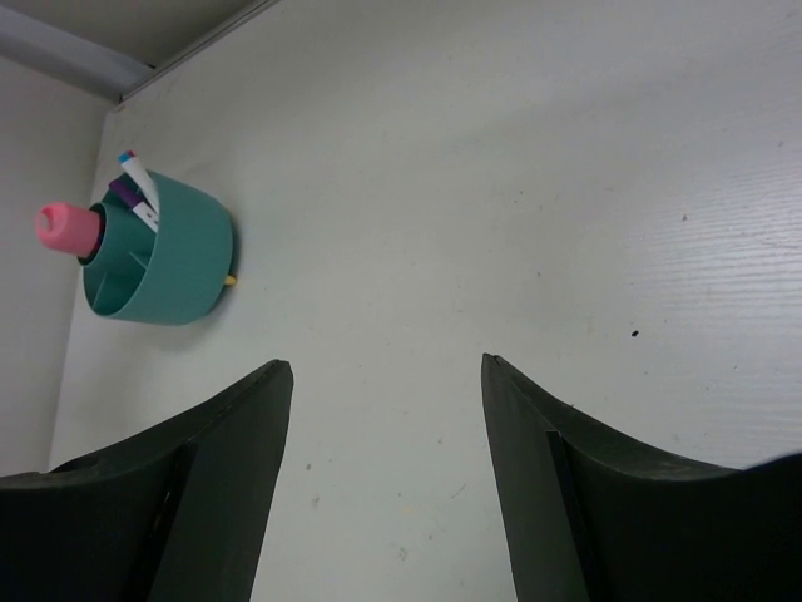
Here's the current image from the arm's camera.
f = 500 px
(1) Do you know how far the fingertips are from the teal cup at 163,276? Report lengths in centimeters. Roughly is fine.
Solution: roughly 35cm
